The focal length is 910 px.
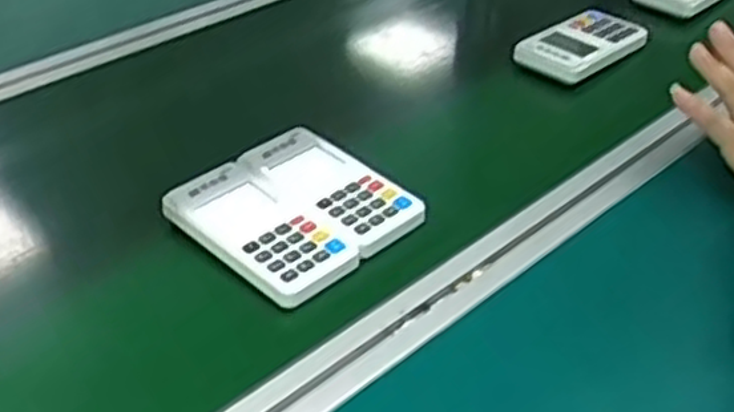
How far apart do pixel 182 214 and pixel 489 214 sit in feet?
3.484

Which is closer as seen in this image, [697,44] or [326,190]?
[326,190]

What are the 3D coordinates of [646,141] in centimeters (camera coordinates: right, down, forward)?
(22.6, -5.2, 74.1)

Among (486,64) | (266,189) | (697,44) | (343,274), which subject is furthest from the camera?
(486,64)

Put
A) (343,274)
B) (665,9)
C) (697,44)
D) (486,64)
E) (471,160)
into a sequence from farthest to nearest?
(471,160)
(486,64)
(665,9)
(697,44)
(343,274)

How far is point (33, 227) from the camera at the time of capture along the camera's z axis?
7.407ft

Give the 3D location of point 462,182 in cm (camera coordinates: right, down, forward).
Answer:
(16.6, -4.1, 159.4)

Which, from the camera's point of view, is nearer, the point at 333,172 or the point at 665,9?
the point at 333,172

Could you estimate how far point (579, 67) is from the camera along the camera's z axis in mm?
809

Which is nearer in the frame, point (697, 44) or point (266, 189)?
point (266, 189)

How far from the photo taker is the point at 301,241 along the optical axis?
60.9 centimetres

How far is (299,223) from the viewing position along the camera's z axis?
0.623m

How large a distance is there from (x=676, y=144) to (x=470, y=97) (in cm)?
68.7

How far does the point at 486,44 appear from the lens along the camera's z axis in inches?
49.41

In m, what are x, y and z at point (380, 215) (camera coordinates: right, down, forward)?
(0.010, 0.007, 0.636)

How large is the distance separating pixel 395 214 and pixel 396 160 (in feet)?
3.322

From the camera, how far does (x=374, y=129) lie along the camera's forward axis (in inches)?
64.54

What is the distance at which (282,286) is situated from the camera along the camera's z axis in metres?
0.575

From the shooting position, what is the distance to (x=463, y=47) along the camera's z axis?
1301 millimetres

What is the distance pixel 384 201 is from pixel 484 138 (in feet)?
2.666

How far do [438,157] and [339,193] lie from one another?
937 mm

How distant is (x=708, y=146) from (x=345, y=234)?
0.288 meters

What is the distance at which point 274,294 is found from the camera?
0.576 meters
